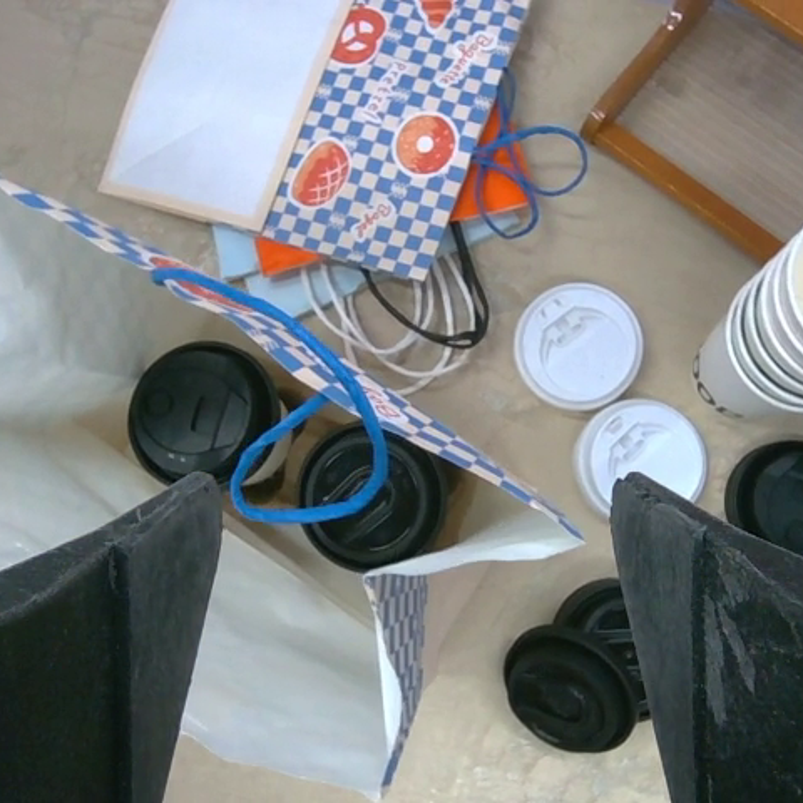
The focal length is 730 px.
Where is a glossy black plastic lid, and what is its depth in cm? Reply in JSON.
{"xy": [564, 676], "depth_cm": 44.9}
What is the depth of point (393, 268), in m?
0.513
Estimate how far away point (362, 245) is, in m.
0.520
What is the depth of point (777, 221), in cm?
53.7
